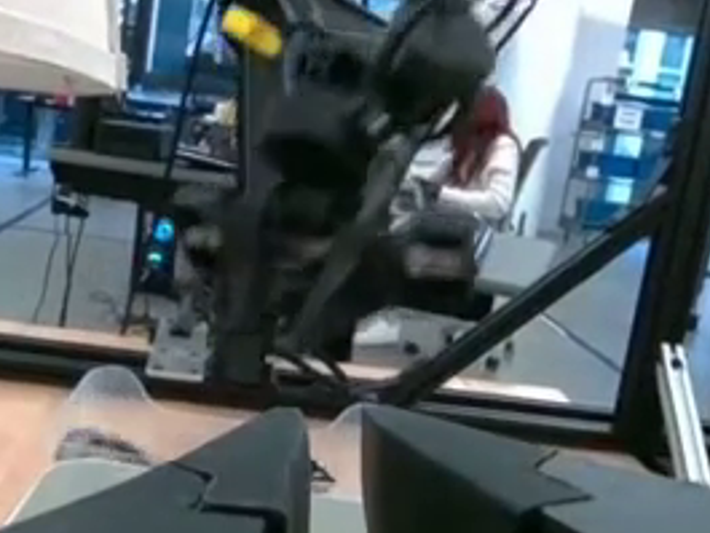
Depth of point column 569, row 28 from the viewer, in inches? 197.4 inches
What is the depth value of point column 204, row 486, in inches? 2.8 inches
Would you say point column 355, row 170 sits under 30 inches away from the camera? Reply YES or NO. YES
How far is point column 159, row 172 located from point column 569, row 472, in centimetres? 127.7 centimetres
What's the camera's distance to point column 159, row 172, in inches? 51.3 inches
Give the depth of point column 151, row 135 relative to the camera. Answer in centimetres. 137.1 centimetres
